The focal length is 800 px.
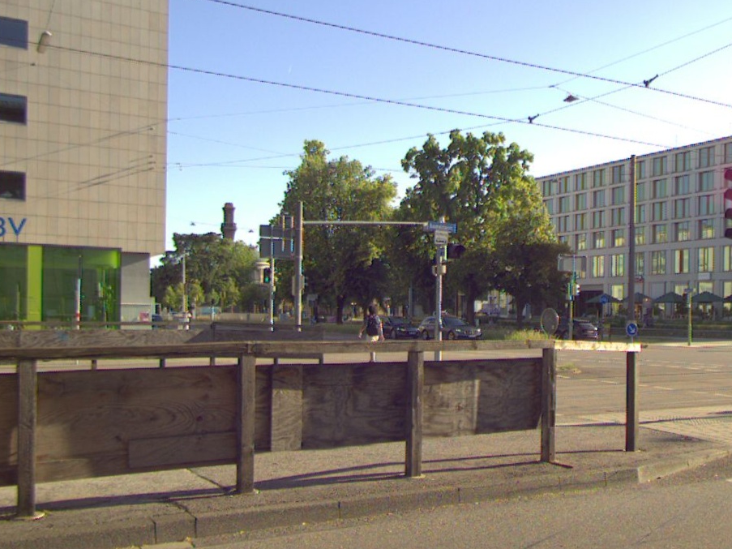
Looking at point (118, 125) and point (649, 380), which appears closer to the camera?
point (649, 380)

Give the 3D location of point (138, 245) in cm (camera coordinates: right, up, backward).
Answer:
(-1096, 133, -3932)

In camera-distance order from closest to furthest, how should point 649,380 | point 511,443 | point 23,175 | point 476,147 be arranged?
point 511,443 → point 649,380 → point 23,175 → point 476,147

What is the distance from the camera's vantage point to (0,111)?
139ft

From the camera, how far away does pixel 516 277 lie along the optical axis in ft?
197

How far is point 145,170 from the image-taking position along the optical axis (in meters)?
39.6

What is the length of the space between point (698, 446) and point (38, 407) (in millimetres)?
6168

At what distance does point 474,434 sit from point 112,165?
3389cm

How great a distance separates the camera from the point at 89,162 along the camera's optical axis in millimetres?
38446

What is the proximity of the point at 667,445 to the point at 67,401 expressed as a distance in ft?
18.5

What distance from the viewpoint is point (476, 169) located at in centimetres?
6736

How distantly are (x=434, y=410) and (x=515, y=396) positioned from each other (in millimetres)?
867

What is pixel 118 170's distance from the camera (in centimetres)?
3904

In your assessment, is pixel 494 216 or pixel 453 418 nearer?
pixel 453 418

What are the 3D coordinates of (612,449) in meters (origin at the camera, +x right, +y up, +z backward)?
(2.35, -1.60, -7.41)

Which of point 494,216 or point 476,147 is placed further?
point 476,147

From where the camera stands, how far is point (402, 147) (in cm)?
6690

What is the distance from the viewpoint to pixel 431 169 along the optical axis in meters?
67.7

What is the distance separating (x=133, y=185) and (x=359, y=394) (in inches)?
1386

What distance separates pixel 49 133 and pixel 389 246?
128 feet

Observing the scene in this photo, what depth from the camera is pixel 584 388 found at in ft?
48.1

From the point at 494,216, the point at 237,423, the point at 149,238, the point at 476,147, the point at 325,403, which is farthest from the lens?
the point at 476,147

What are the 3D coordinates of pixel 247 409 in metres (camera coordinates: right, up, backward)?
(-0.85, -0.94, -5.82)
